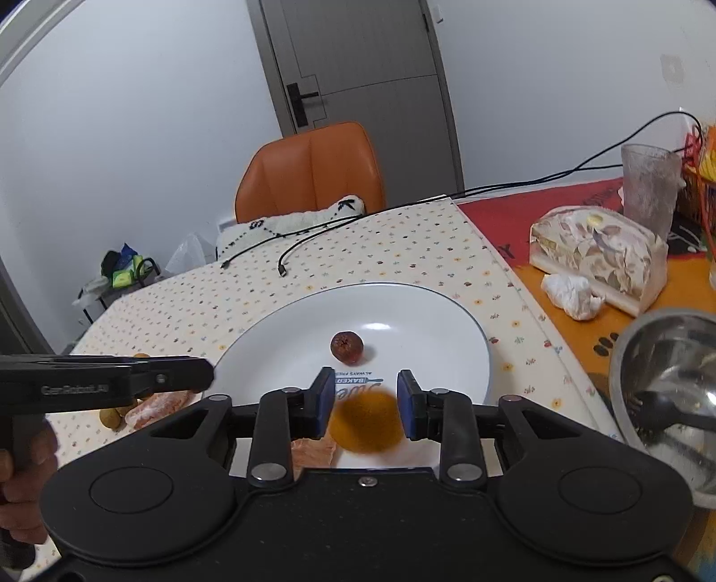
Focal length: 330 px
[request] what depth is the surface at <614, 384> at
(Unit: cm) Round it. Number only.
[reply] 14
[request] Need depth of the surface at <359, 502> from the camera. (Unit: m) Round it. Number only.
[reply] 0.05
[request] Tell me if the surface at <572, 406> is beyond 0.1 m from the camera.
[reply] Yes
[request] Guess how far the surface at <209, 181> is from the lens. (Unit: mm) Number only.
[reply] 1597
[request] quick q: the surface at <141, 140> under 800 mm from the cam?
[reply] No
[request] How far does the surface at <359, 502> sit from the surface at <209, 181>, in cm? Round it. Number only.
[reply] 189
